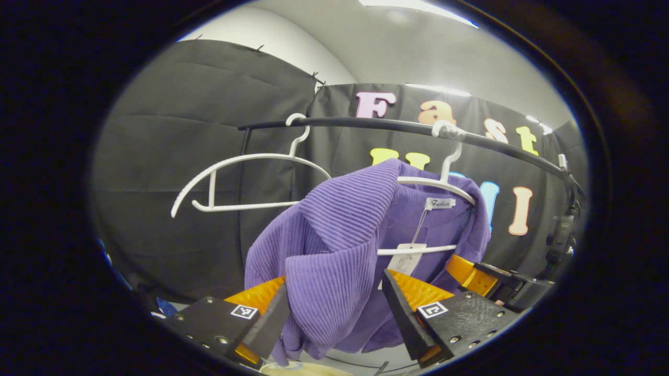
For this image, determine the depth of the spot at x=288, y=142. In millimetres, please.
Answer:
1024
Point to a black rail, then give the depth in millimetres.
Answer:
x=366, y=125, 231 mm
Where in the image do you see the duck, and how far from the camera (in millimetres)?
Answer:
not in the image
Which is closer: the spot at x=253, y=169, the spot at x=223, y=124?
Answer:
spot at x=223, y=124
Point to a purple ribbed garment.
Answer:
x=335, y=245
